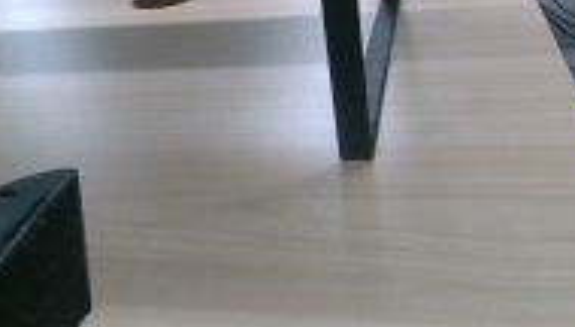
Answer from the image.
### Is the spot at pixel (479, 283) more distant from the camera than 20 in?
nope

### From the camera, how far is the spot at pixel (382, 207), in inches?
Depth: 10.9 in.

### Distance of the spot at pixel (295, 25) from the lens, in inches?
19.2 in from the camera.

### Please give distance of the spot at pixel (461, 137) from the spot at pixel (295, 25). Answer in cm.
My estimate is 20.8 cm.

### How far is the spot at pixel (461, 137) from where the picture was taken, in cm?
I'd estimate 31.8 cm.

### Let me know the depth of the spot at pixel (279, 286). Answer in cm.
Roughly 24.4 cm.

